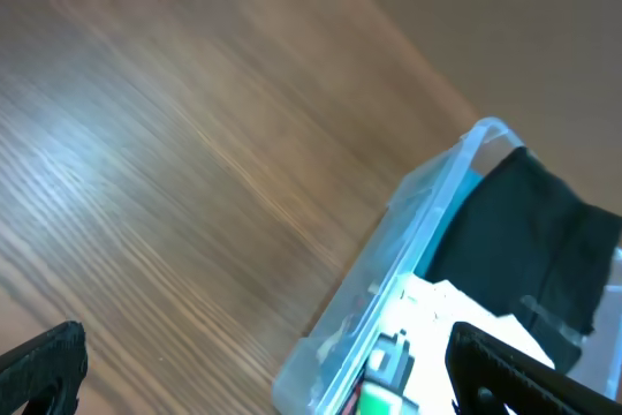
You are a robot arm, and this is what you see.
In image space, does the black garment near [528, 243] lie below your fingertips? No.
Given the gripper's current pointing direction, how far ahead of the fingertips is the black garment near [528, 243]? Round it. About 26 cm.
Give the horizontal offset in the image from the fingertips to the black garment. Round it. Right: 27 cm.
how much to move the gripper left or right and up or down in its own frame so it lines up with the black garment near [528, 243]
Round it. Right: 27 cm, then down: 13 cm.
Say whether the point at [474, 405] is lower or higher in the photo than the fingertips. Lower.
